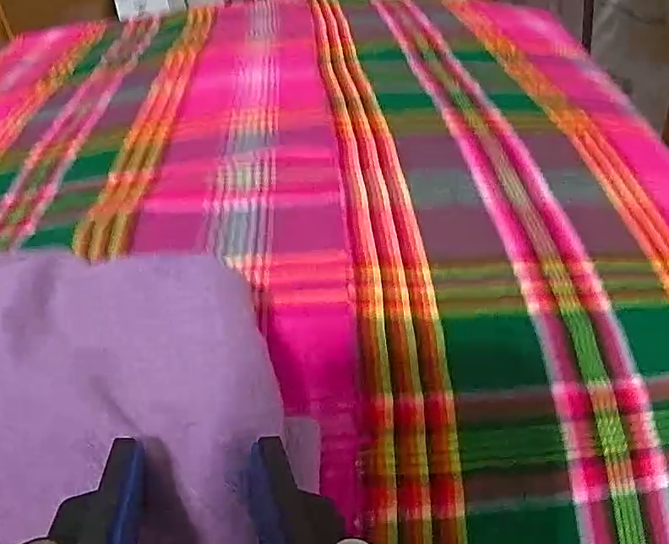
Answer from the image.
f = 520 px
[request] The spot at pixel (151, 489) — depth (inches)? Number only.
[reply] 4.3
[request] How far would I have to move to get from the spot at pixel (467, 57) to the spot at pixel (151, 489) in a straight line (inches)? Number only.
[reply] 14.9
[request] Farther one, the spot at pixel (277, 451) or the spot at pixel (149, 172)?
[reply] spot at pixel (149, 172)
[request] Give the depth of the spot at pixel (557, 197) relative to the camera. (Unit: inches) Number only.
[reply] 9.6
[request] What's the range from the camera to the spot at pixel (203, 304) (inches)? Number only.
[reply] 5.9
